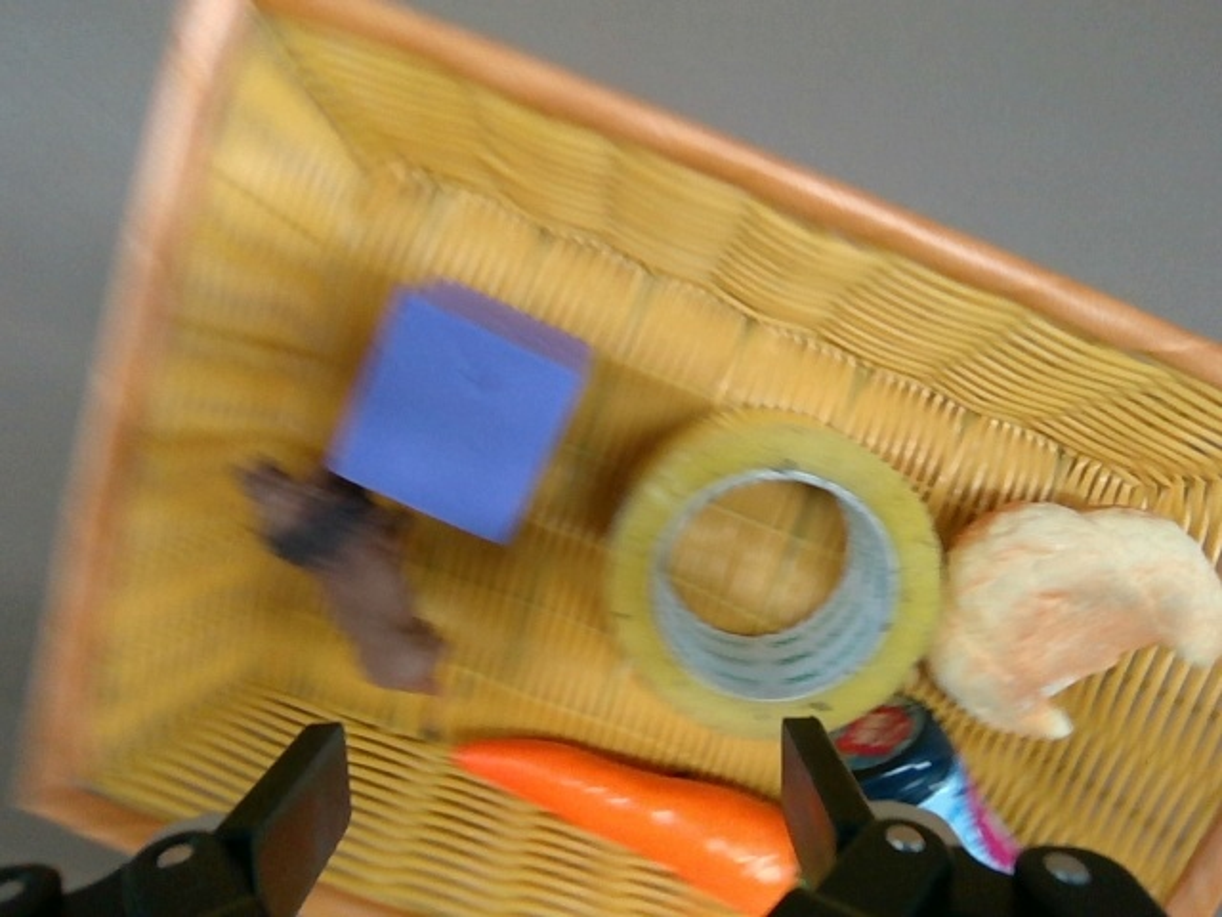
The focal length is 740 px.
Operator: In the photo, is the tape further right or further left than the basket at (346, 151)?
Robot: right
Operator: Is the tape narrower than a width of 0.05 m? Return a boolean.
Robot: false
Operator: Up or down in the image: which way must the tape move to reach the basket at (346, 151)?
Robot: up
